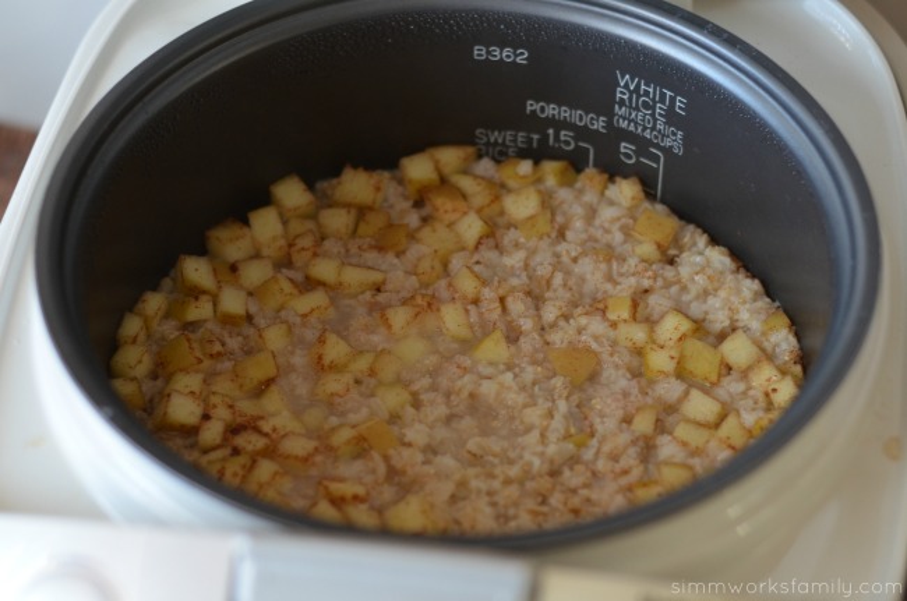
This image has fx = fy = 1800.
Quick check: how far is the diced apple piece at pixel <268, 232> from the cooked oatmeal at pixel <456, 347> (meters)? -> About 0.068 metres.
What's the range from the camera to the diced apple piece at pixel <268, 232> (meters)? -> About 0.517 metres.
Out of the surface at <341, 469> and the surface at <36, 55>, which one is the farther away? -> The surface at <36, 55>.
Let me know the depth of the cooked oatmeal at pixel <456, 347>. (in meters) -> About 0.493 metres.
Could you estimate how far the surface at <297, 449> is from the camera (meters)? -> About 0.458 metres.
